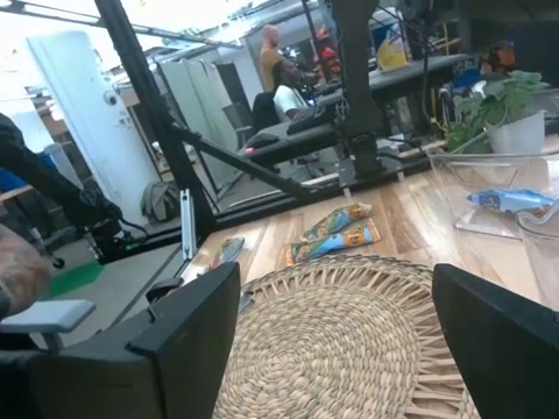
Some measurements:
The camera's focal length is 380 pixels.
Q1. Please give distance of pixel column 482, row 37 from pixel column 373, row 384.
A: 4.9 inches B: 10.6 inches
A1. B

Q2. Please tell me the depth of pixel column 482, row 37 as seen from the camera.
A: 5.5 inches B: 17.4 inches C: 9.8 inches
A2. C

Q3. Give the depth of pixel column 538, row 311 relative to the camera.
A: 5.1 inches B: 2.9 inches C: 9.2 inches
A3. B

Q4. Which is farther from the spot the photo was taken from, pixel column 547, row 319 or pixel column 108, row 180?
A: pixel column 547, row 319 B: pixel column 108, row 180
A4. B

Q5. Work out how far pixel column 275, row 236 is from pixel column 547, row 319.
A: 23.9 inches B: 12.7 inches C: 6.7 inches D: 45.1 inches
A5. A

